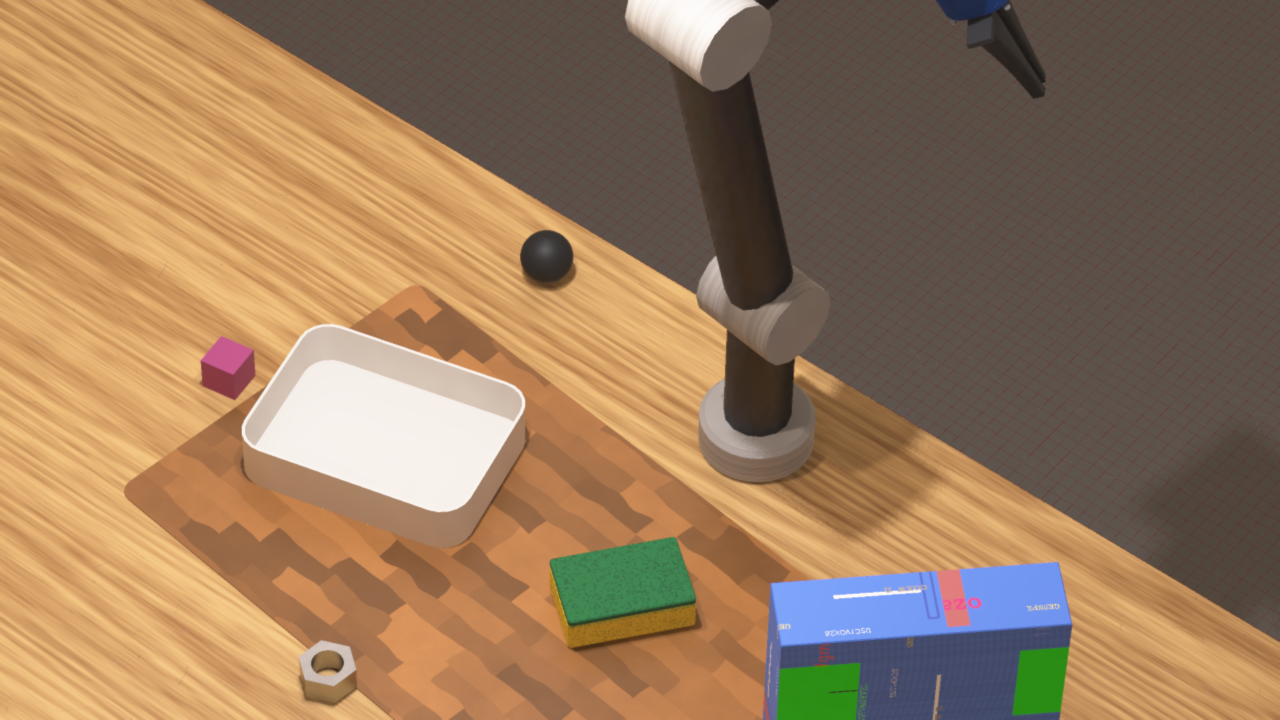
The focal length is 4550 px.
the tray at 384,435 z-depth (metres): 3.53
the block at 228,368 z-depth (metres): 3.54
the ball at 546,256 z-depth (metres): 3.62
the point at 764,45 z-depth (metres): 3.14
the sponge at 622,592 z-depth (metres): 3.39
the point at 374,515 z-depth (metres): 3.46
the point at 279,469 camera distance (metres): 3.47
